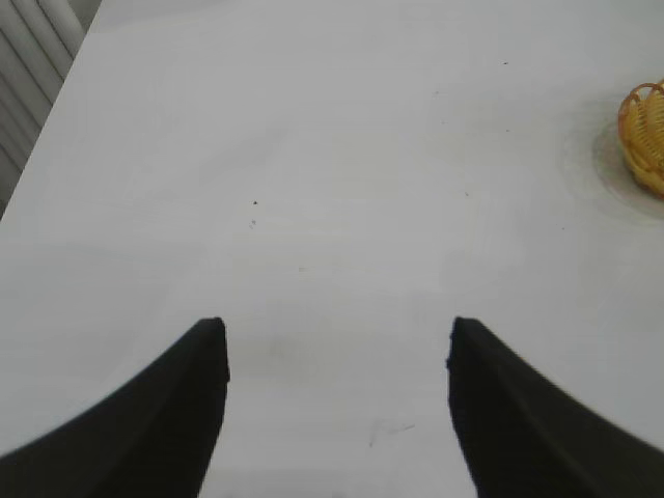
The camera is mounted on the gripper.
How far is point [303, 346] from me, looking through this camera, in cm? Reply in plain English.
Approximately 35.2 centimetres.
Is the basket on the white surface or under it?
on
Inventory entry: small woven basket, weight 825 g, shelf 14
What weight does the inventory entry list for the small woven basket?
825 g
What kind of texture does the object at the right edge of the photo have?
woven, like wicker
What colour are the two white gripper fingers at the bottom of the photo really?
black
